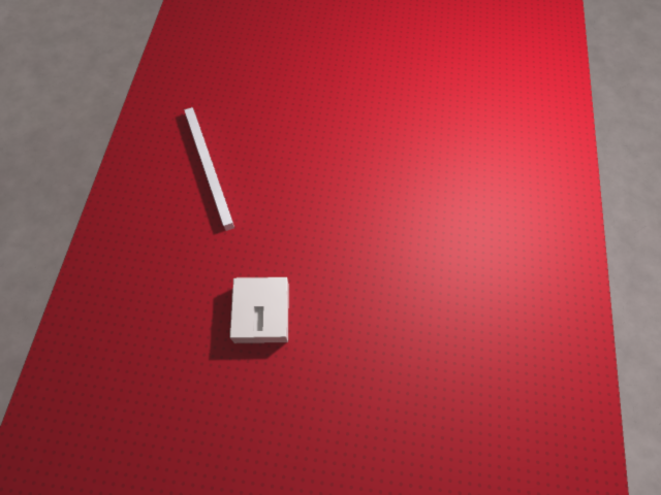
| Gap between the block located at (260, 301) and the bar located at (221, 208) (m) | 0.077 |
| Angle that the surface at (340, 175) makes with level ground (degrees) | 0 |
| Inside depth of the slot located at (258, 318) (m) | 0.009 |
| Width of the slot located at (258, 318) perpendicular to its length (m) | 0.011 |
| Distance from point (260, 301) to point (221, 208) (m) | 0.140 |
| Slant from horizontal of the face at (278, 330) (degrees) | 0 |
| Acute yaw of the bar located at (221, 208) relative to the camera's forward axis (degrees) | 23 |
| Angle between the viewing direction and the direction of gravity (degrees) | 23 |
